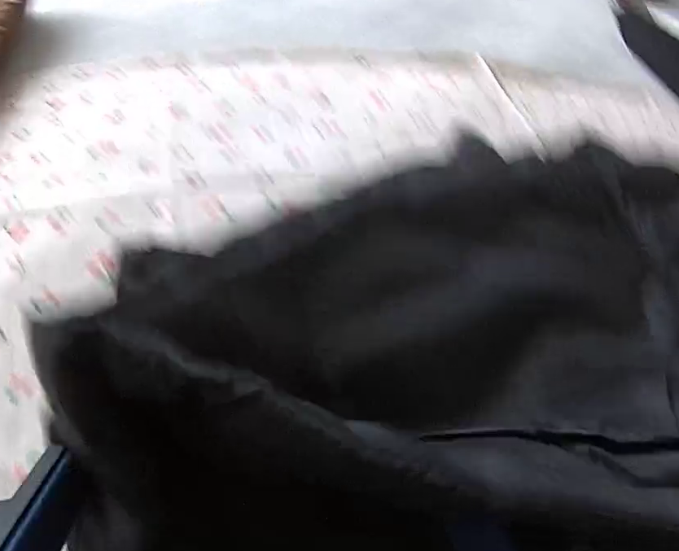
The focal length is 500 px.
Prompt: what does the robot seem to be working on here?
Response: Handling a black cloth item

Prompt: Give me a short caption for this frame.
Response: Blurry black fabric on a printed white cloth

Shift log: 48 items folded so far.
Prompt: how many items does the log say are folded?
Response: The log says 48 items have been folded so far.

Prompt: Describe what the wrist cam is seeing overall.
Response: A bunched-up piece of black fabric fills most of the lower part of the view, lying over a white cloth with a small red and green print. The image is blurry, and a dark bar-like part pokes in at the lower left. A plain pale surface shows along the top.

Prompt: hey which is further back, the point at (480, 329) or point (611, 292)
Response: Point (611, 292)

